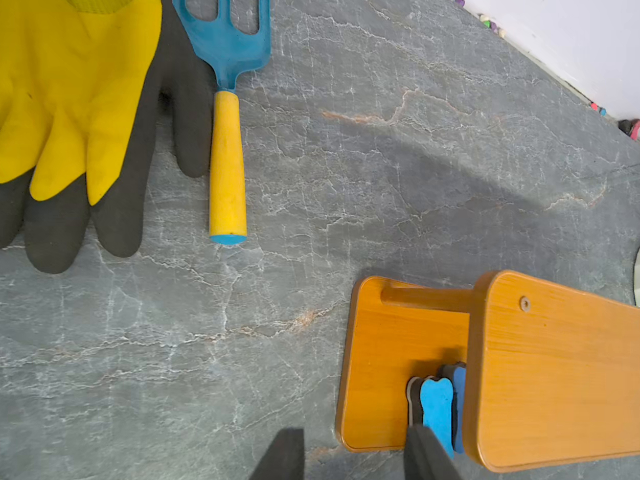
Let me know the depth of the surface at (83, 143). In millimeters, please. 212 mm.
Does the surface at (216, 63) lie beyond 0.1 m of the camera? Yep.
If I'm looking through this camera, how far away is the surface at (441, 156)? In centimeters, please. 36.0 cm.
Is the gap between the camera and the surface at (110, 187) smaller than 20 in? Yep.
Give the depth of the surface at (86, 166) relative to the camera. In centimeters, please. 21.2 cm.
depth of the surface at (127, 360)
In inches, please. 9.0 in.
